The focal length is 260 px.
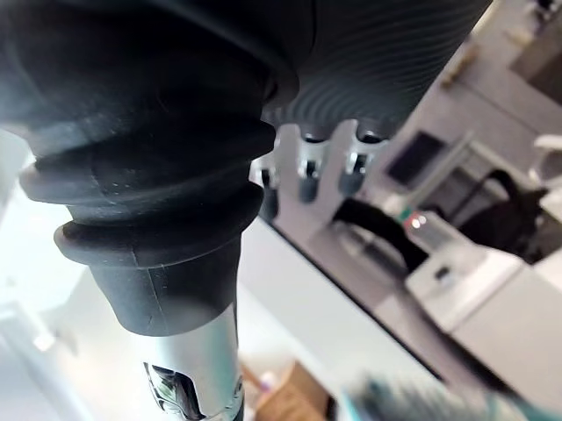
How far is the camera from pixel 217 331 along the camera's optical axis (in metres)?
0.122

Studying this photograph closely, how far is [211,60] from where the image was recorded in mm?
55

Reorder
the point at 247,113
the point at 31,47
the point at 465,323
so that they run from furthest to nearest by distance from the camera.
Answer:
the point at 465,323 → the point at 247,113 → the point at 31,47

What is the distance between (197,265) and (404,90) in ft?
0.345

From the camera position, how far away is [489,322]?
16.65 inches

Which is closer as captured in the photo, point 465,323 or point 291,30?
point 291,30

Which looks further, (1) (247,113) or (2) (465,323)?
(2) (465,323)

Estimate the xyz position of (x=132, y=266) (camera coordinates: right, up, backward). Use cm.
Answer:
(-3.6, -1.2, -6.8)

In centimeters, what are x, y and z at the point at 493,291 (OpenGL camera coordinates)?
(35.2, -11.3, -42.1)

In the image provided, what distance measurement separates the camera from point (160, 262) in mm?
67

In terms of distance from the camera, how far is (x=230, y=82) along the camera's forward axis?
60 mm

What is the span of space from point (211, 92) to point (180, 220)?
0.031m

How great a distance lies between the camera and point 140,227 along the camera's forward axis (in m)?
0.066

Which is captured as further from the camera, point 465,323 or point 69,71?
point 465,323

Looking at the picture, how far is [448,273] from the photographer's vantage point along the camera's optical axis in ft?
1.711

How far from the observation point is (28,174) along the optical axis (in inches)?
2.76

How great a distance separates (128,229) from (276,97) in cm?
5.4

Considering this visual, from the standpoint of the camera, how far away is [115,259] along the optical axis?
66 mm

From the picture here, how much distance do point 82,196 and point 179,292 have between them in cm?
4.7

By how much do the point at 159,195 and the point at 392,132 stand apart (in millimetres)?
139

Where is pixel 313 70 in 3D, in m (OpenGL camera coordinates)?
(0.012, 0.043, -0.076)

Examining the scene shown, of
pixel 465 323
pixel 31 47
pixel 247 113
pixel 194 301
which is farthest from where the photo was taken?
pixel 465 323
